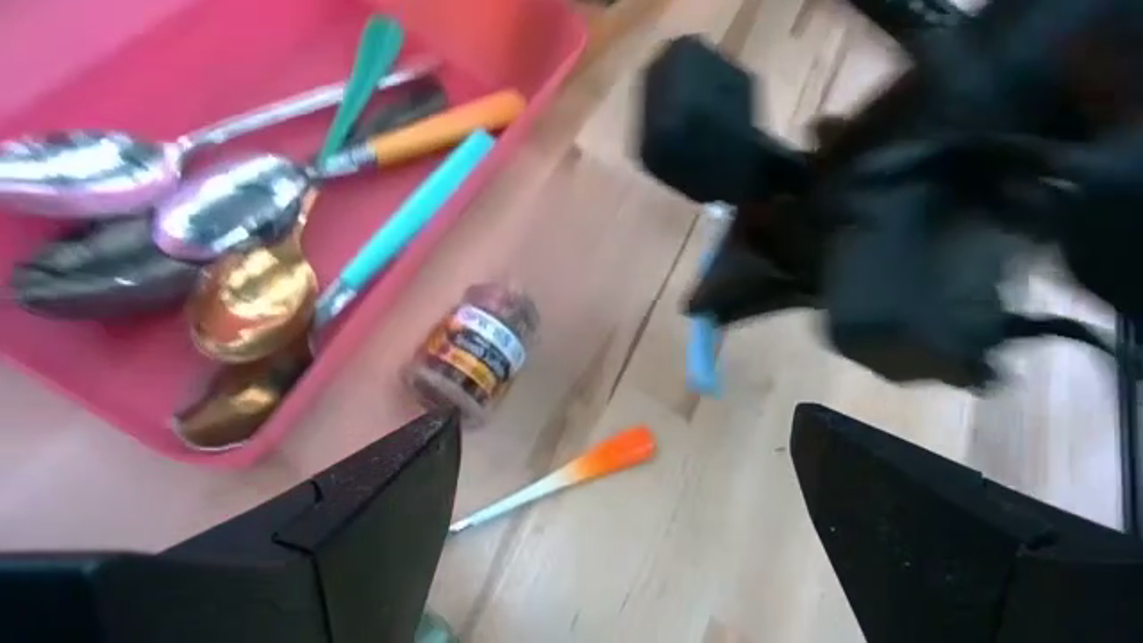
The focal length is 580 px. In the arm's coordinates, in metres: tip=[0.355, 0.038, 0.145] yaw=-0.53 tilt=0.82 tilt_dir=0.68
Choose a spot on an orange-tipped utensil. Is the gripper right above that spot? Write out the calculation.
Orange-tipped utensil: at (575, 472)
Spot straight below the gripper: (472, 507)
Error right in the picture ≈ 0.047 m
Error up in the picture ≈ 0.017 m
Picture right, in the arm's axes = (cos(yaw), sin(yaw)) = (cos(-0.53), sin(-0.53)) = (0.863, -0.506)
Picture up, in the arm's axes = (-sin(yaw), cos(yaw)) = (0.506, 0.863)
Move = error right * picture right + error up * picture up = 0.047 * (0.863, -0.506) + 0.017 * (0.506, 0.863) = (0.049, -0.009) m
Target = tip + move = (0.355, 0.038) + (0.049, -0.009) = (0.404, 0.029) m
Distance to move = sqrt(0.049^2 + (-0.009)^2) = 0.050 m
Lined up (within 0.02 m)? 0.050 >= 0.02, so no
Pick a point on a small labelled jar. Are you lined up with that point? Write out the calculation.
Small labelled jar: at (474, 349)
Spot straight below the gripper: (472, 507)
Error right in the picture ≈ -0.011 m
Error up in the picture ≈ 0.056 m
Picture right, in the arm's axes = (cos(yaw), sin(yaw)) = (cos(-0.53), sin(-0.53)) = (0.863, -0.506)
Picture up, in the arm's axes = (-sin(yaw), cos(yaw)) = (0.506, 0.863)
Move = error right * picture right + error up * picture up = -0.011 * (0.863, -0.506) + 0.056 * (0.506, 0.863) = (0.019, 0.054) m
Target = tip + move = (0.355, 0.038) + (0.019, 0.054) = (0.374, 0.092) m
Distance to move = sqrt(0.019^2 + 0.054^2) = 0.057 m
Lined up (within 0.02 m)? 0.057 >= 0.02, so no
